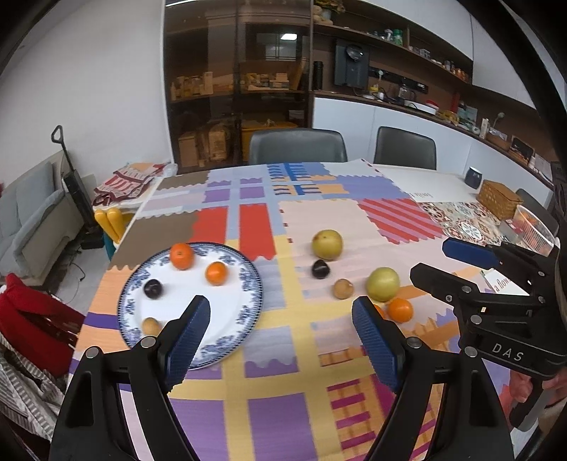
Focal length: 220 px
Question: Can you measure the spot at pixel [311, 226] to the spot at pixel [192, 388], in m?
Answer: 0.341 m

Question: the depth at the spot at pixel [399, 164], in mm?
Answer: 883 mm

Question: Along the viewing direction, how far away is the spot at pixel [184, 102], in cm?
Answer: 103.1 cm

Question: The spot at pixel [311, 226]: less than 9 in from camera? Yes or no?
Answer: no

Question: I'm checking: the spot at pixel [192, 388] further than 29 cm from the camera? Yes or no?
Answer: no

